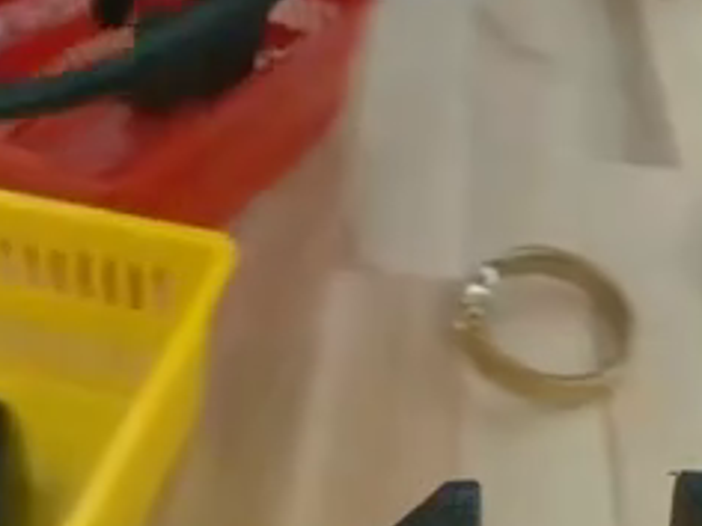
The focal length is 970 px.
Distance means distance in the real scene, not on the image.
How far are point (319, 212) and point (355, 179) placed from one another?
25 millimetres

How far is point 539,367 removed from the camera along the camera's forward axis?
0.296 meters

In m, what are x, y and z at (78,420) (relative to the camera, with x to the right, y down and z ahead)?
(-0.073, 0.044, 0.276)

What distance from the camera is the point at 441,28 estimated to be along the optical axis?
0.461 meters

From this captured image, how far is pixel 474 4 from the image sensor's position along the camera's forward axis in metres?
0.482

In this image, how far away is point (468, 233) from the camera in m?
0.346

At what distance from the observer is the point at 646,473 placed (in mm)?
265

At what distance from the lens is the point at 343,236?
34.4 cm

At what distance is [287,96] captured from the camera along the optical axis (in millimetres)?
340

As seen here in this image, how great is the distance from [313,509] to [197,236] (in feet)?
0.254

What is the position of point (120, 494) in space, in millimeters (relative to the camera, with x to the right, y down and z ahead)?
(-48, 49, 208)

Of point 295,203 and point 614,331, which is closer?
point 614,331

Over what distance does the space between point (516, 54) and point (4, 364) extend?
10.45 inches

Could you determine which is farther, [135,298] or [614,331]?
[614,331]

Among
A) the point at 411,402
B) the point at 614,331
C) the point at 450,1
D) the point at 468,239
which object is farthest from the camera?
the point at 450,1

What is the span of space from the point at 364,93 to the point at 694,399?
0.198 m

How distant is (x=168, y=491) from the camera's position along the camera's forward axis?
261 mm

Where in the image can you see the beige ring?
(545,322)
